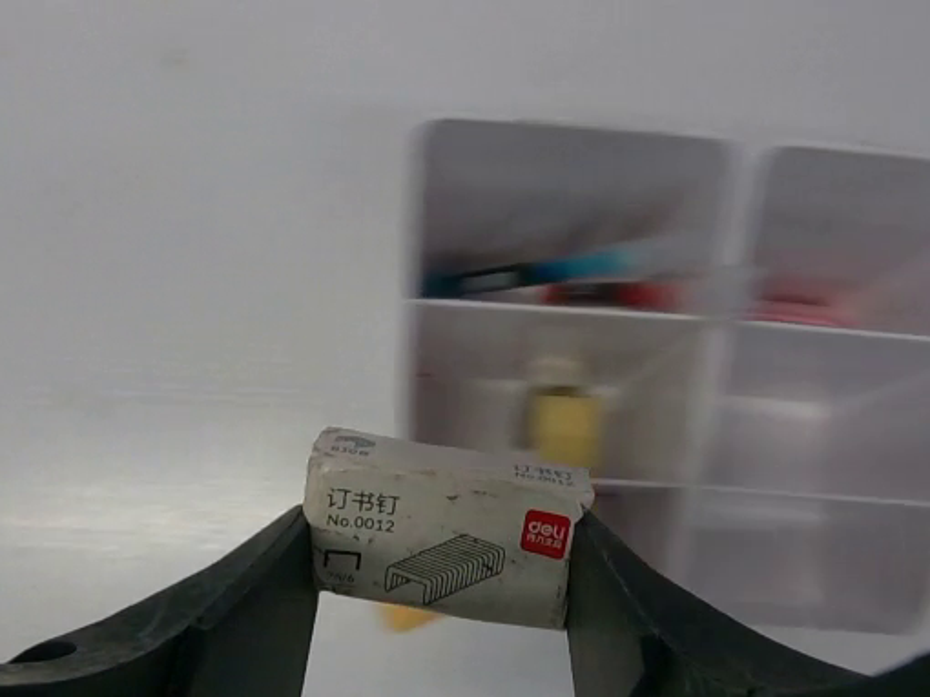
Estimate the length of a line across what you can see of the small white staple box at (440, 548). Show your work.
Actual span ≈ 3.1 cm
Edges: (432, 609), (454, 450)
Span in the image = √((454 − 432)² + (609 − 450)²) = 161 px
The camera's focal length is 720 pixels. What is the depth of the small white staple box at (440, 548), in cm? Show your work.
Distance = focal length × actual span ÷ span in the image = 720 × 3.1 ÷ 161 = 13.9 cm
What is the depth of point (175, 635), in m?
0.080
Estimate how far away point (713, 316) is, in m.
0.220
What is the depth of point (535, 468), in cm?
13.9
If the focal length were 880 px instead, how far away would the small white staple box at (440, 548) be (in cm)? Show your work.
Distance = focal length × actual span ÷ span in the image = 880 × 3.1 ÷ 161 = 16.9 cm
